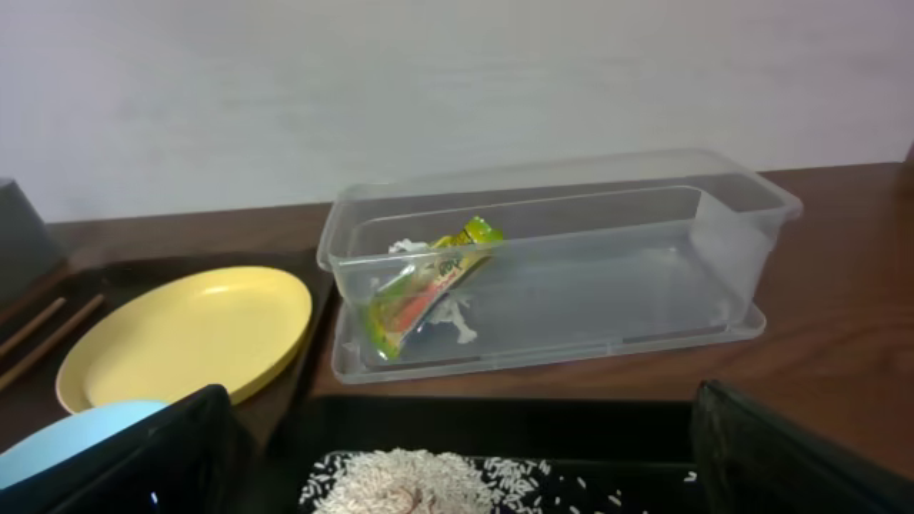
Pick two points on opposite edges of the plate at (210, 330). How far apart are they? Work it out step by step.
Actual span: about 18.2 cm
Edge pixels: (77, 343), (303, 331)
Span in pixels = sqrt((303 - 77)^2 + (343 - 331)^2) = 226 px
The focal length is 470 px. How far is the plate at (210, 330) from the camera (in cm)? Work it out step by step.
Distance from the camera = focal length * actual span / span in pixels = 470 * 18.2 / 226 = 37.8 cm
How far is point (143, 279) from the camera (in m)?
0.477
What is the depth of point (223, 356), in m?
0.366
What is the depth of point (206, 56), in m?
0.533
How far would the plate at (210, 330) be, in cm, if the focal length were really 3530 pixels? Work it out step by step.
Distance from the camera = focal length * actual span / span in pixels = 3530 * 18.2 / 226 = 284.3 cm
